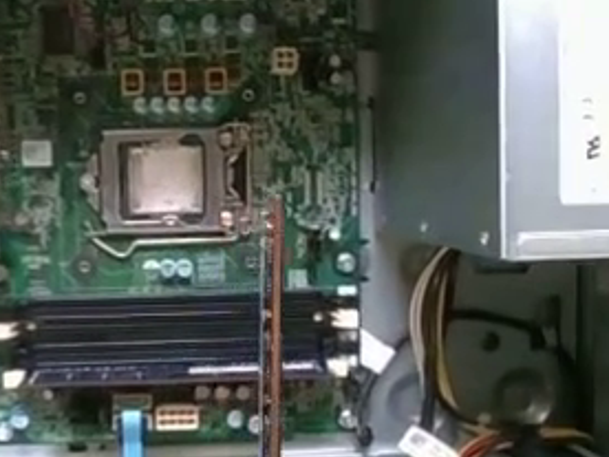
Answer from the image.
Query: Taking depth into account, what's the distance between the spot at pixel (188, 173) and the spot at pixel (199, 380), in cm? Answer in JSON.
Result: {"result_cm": 9.1}
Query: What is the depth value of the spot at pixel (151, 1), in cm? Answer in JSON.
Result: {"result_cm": 38.3}
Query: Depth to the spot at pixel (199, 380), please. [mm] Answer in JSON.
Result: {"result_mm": 368}
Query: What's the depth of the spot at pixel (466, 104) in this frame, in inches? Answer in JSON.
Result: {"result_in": 11.4}
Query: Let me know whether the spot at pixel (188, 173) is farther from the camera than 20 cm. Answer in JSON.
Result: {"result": true}
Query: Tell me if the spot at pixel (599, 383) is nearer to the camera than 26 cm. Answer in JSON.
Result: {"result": false}
